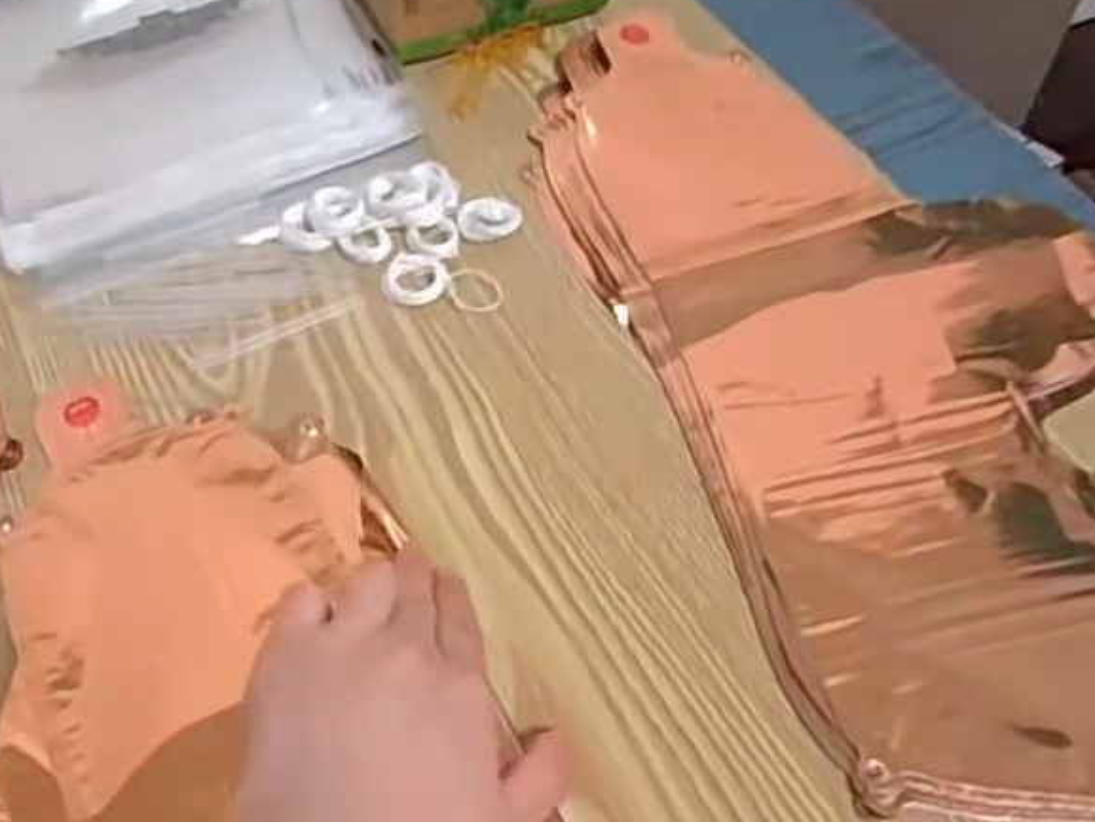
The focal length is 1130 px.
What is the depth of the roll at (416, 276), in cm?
50.5
